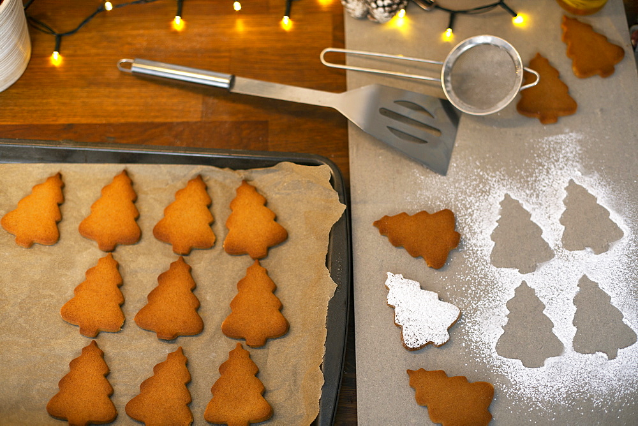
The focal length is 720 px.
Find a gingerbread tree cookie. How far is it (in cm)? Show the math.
Position in the image: (422, 235)
Edges: (373, 223), (458, 243)
Size in pixels = sqrt((458 - 373)**2 + (243 - 223)**2) = 87 px
True size ~ 8.5 cm
Depth = focal length * true size / size in pixels = 720 * 8.5 / 87 = 70.3 cm
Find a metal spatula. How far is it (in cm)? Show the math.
Position in the image: (360, 107)
Edges: (120, 61), (454, 132)
Size in pixels = sqrt((454 - 120)**2 + (132 - 61)**2) = 341 px
True size ~ 35.5 cm
Depth = focal length * true size / size in pixels = 720 * 35.5 / 341 = 75.0 cm
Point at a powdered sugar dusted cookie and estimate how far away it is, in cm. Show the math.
Position in the image: (419, 313)
Edges: (388, 272), (445, 342)
Size in pixels = sqrt((445 - 388)**2 + (342 - 272)**2) = 90 px
True size ~ 8.5 cm
Depth = focal length * true size / size in pixels = 720 * 8.5 / 90 = 68.0 cm
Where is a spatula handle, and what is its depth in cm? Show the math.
Position in the image: (176, 73)
Edges: (117, 62), (231, 81)
Size in pixels = sqrt((231 - 117)**2 + (81 - 62)**2) = 116 px
True size ~ 12.2 cm
Depth = focal length * true size / size in pixels = 720 * 12.2 / 116 = 75.7 cm
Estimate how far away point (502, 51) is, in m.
0.761
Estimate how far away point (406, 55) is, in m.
0.786
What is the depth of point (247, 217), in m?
0.697
